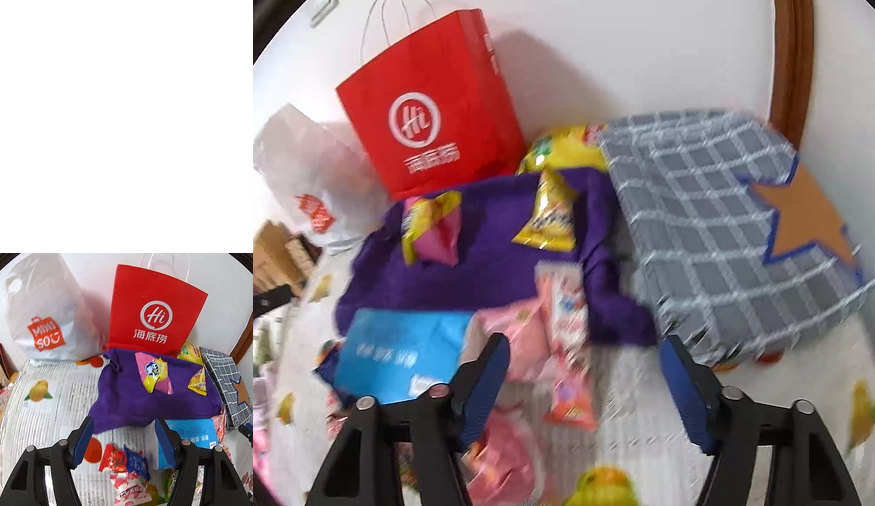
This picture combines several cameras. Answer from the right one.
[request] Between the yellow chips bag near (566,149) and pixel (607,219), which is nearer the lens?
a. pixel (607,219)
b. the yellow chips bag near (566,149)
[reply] a
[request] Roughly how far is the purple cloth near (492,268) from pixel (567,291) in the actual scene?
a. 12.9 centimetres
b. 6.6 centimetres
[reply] a
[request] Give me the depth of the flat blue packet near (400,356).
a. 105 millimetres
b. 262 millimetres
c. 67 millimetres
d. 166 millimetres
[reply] d
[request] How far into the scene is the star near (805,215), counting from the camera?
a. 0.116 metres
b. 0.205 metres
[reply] b
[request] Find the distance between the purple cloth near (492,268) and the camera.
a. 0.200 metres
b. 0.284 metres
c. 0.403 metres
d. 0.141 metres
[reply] b
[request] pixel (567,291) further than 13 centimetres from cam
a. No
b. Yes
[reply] b
